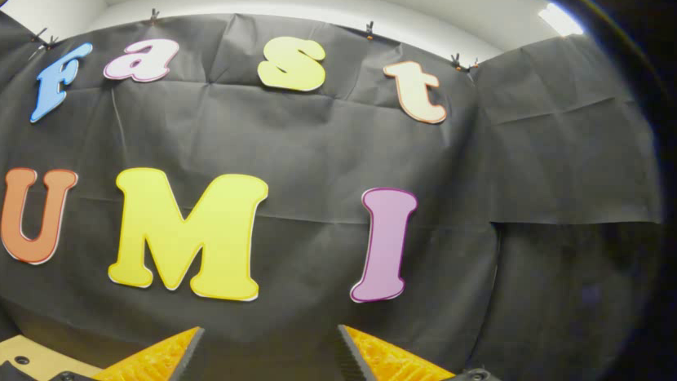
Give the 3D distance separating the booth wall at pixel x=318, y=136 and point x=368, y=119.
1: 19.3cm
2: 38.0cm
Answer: 1
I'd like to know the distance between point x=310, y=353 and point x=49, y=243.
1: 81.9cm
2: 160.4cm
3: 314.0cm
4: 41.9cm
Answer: 1
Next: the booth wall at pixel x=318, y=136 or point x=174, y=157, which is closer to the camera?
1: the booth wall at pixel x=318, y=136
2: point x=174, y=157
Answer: 2
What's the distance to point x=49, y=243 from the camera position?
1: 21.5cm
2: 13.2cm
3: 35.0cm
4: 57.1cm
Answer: 3
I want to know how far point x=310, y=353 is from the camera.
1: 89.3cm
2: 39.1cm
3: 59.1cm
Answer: 3
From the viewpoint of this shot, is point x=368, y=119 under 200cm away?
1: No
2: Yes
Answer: 2
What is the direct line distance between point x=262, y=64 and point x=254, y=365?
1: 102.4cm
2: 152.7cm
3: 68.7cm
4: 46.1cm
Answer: 1
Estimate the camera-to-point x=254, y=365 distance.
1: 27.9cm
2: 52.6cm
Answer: 2
